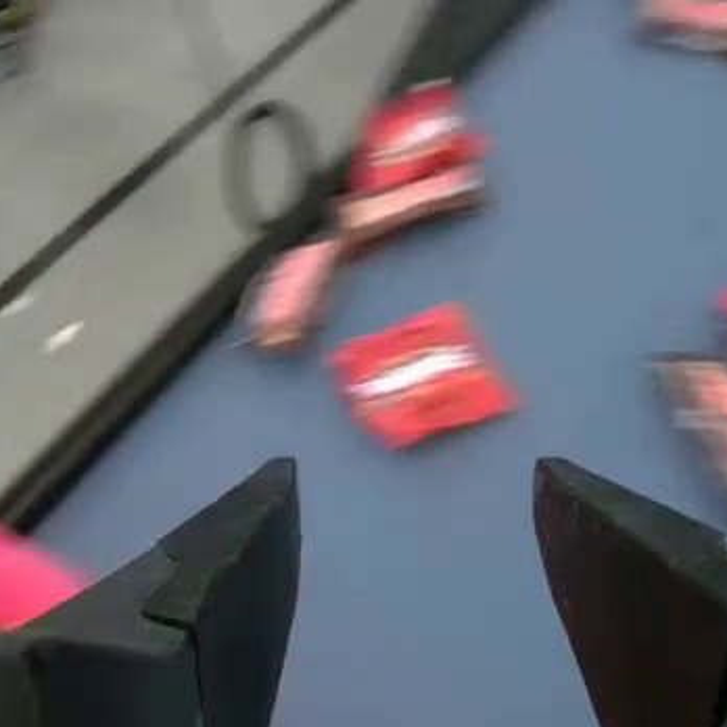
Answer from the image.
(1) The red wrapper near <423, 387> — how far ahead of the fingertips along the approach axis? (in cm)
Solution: In the gripper's forward direction, the gap from the tips to the red wrapper near <423, 387> measures 23.3cm.
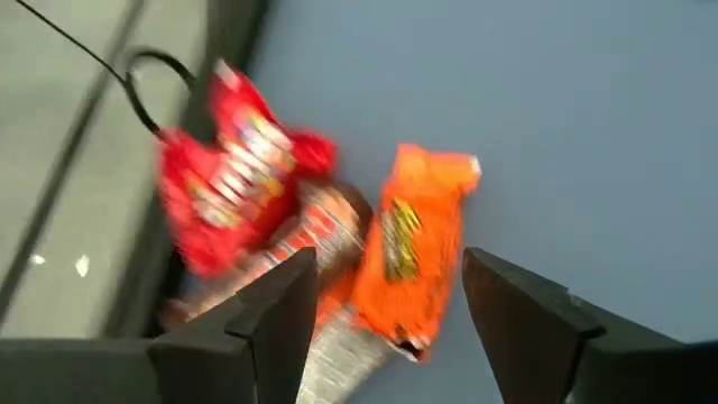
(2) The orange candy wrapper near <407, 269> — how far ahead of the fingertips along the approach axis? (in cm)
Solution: In the gripper's forward direction, the gap from the tips to the orange candy wrapper near <407, 269> measures 1.4cm.
